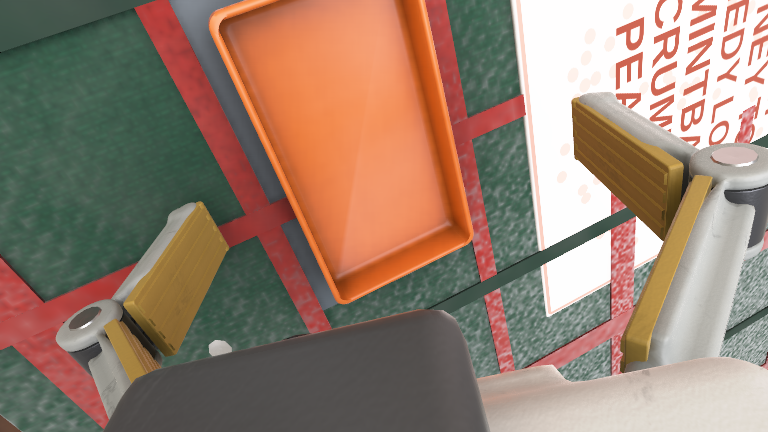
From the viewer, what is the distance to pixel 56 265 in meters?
0.188

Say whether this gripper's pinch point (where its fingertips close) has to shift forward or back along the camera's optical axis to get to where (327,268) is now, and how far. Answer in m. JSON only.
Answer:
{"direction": "forward", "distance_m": 0.035}

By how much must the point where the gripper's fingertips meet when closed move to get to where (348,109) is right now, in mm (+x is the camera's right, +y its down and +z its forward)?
(-17, -33, 25)

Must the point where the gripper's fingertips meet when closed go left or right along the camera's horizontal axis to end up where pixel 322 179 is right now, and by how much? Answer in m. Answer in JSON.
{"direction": "left", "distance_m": 0.030}

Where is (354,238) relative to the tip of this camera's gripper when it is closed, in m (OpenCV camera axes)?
(-0.016, 0.027, 0.055)

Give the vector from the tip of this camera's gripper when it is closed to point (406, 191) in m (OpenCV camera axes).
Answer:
(0.011, 0.002, 0.054)

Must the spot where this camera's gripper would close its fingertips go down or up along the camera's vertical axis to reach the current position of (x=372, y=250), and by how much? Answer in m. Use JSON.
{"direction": "down", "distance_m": 0.033}

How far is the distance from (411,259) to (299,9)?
129 mm

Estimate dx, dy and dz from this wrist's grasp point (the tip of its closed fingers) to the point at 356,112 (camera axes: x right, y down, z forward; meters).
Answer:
(-0.013, -0.032, 0.027)

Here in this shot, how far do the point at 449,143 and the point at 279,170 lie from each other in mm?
78

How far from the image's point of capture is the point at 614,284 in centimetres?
33.7

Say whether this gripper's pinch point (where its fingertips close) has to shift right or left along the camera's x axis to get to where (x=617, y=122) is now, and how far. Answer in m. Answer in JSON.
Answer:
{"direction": "right", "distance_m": 0.070}

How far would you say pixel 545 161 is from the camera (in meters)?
0.259

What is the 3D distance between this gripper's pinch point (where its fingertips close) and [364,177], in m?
0.043

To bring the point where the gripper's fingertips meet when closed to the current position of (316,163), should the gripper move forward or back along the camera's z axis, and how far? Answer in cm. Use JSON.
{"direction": "forward", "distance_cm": 3.0}

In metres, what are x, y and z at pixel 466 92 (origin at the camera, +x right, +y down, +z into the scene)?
(0.042, -0.063, 0.224)

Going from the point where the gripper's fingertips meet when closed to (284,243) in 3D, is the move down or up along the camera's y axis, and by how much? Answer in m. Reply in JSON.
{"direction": "down", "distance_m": 0.029}

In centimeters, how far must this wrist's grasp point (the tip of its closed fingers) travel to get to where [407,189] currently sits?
5.5

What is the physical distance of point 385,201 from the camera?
0.224 meters

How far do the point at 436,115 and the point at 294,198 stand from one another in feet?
0.246
